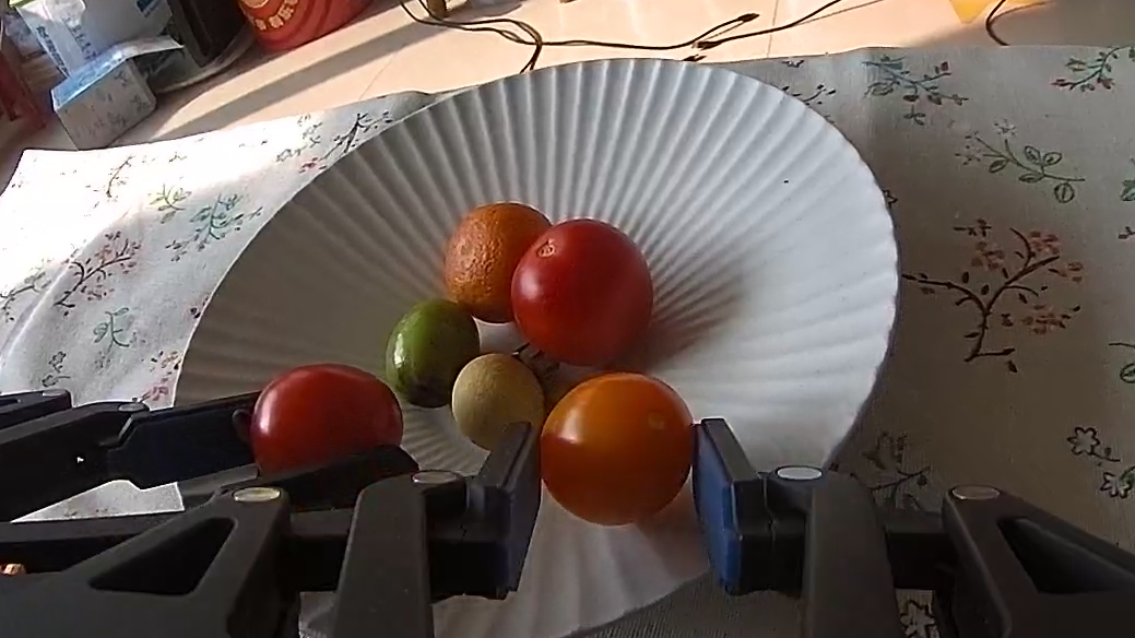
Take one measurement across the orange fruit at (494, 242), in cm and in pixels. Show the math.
Real size ≈ 3.5 cm
Edge pixels: (468, 310), (510, 203)
Size in the image = √((510 - 468)² + (310 - 203)²) = 115 px
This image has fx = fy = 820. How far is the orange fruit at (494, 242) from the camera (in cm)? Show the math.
Depth = focal length · real size / size in the image = 820 · 3.5 / 115 = 25.0 cm
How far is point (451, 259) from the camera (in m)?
0.246
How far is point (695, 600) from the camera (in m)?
0.177
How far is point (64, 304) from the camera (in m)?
0.340
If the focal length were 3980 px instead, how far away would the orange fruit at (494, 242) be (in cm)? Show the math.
Depth = focal length · real size / size in the image = 3980 · 3.5 / 115 = 121.1 cm
